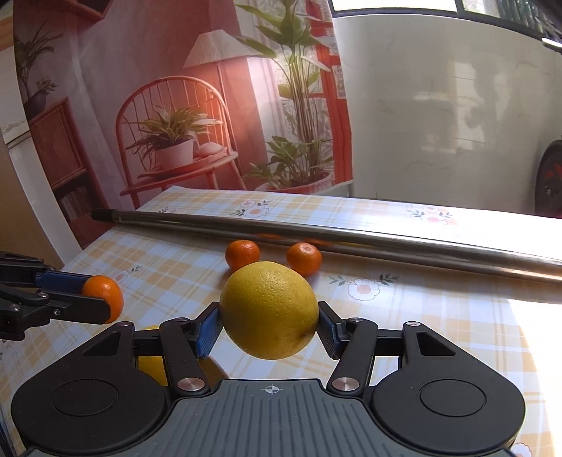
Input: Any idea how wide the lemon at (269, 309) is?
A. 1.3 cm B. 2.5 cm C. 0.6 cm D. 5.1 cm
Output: D
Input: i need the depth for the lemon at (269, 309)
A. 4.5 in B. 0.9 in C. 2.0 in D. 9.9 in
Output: A
